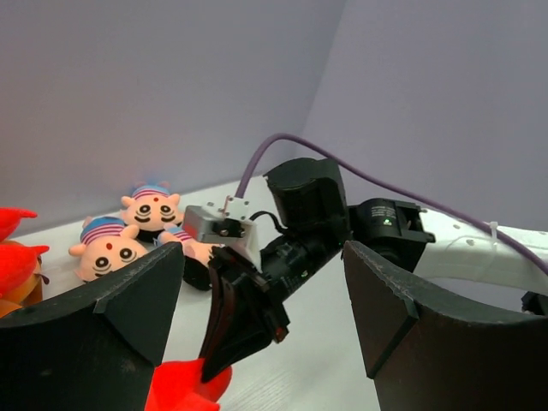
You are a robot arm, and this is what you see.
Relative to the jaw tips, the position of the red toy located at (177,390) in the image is lower.
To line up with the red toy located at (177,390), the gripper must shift left.
